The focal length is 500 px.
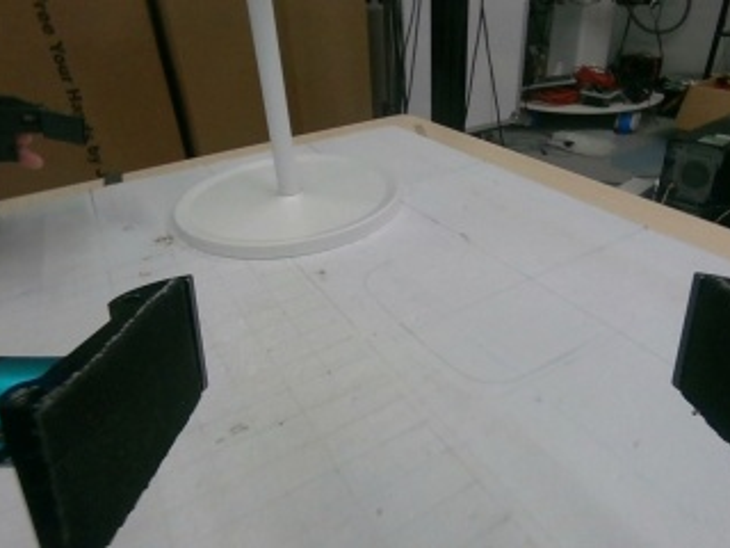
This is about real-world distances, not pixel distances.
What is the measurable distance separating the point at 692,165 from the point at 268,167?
1.387 m

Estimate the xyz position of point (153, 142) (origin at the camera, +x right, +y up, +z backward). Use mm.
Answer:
(-783, 489, -1874)

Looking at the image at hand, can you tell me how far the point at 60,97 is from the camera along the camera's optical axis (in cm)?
167.5

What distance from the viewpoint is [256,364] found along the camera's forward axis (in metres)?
0.283

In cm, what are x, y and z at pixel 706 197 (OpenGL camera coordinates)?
(99.7, 22.3, -139.8)

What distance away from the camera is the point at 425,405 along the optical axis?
9.70 inches

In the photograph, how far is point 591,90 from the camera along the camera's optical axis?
2.619 meters

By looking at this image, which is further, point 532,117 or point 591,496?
point 532,117

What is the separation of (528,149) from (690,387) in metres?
2.617

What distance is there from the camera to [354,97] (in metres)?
2.017

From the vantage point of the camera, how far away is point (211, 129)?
72.28 inches

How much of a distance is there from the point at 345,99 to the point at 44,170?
1112mm

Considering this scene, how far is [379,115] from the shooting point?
7.676ft

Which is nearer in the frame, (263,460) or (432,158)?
(263,460)

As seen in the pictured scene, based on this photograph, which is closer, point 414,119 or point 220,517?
point 220,517

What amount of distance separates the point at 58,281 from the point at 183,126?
1707 mm

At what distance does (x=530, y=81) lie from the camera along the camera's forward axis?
2.787 m

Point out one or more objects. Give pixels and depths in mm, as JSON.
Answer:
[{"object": "cardboard", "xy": [74, 78], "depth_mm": 1671}]
